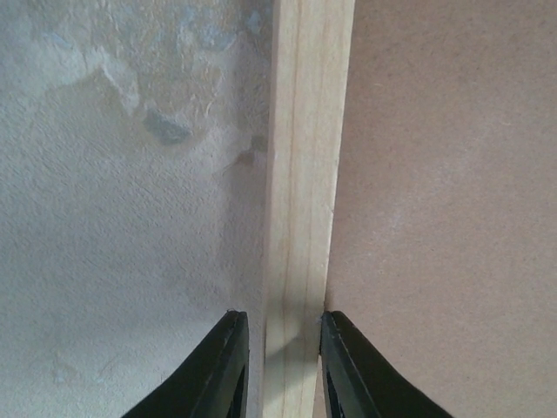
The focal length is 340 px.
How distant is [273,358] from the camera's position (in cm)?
9.1

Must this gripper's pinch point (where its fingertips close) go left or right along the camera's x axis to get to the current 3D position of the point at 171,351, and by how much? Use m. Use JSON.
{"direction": "left", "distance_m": 0.036}

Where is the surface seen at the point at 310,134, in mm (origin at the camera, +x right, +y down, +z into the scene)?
(7, -17, 75)

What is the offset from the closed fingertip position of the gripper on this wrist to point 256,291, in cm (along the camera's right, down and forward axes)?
(-0.8, -0.9, 0.8)

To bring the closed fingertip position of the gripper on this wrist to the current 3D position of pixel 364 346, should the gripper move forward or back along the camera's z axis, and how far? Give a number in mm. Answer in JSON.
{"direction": "back", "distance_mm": 26}

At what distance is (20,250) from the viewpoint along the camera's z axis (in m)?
0.092

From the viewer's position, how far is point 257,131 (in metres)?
0.088

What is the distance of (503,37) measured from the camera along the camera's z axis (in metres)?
0.087

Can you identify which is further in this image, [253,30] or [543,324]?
[543,324]

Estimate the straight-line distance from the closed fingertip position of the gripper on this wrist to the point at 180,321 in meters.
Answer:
0.033

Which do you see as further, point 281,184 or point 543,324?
point 543,324

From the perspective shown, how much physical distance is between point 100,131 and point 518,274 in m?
0.133

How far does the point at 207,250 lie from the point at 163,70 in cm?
4.8

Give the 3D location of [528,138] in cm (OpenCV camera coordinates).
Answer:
(7.1, -2.0, 9.7)

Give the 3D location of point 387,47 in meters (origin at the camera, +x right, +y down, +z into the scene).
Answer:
(0.026, -0.040, 0.082)

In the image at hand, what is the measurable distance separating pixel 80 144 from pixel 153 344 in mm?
63

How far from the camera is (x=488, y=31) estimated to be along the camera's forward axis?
0.086 meters

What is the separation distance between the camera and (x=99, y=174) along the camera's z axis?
8.8 centimetres

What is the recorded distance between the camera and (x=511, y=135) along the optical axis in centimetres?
9.5

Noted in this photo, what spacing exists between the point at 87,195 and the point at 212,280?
41mm

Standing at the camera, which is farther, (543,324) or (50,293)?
(543,324)

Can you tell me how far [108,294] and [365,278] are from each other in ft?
0.249

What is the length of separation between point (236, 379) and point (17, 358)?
7.3cm

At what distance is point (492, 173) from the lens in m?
0.098

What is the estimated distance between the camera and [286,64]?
0.229ft
